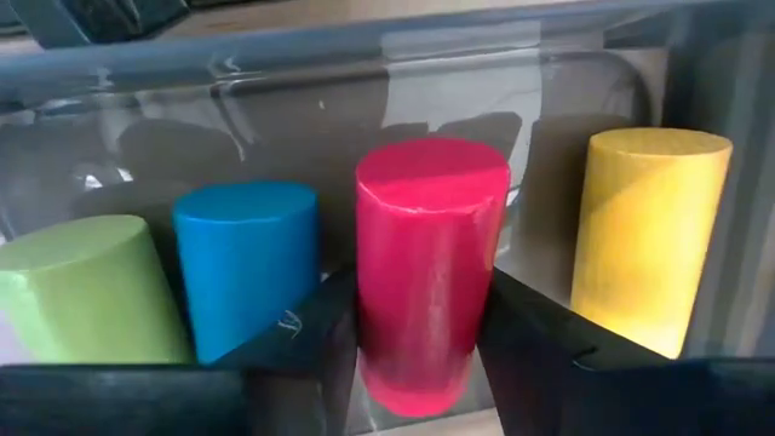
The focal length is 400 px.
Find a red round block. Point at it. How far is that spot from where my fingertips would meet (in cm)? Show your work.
Where the fingertips would meet: pixel (422, 283), depth ≈ 10.9 cm
Red round block: pixel (434, 179), depth ≈ 7.6 cm
Forward = object depth - fingertip depth = 7.6 - 10.9 = -3.3 cm
Right of the fingertips ≈ -0.1 cm
Down from the fingertips ≈ -2.6 cm
Total distance = sqrt(forward^2 + right^2 + down^2) = sqrt((-3.3)^2 + (-0.1)^2 + (-2.6)^2) = 4.2 cm
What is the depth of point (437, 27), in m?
0.093
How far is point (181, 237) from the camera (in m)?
0.082
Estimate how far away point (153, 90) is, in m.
0.094
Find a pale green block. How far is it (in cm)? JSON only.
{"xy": [87, 307], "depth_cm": 7.8}
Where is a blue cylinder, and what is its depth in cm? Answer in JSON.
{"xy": [246, 223], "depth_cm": 7.5}
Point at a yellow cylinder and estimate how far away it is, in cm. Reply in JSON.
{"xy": [655, 176], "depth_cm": 8.8}
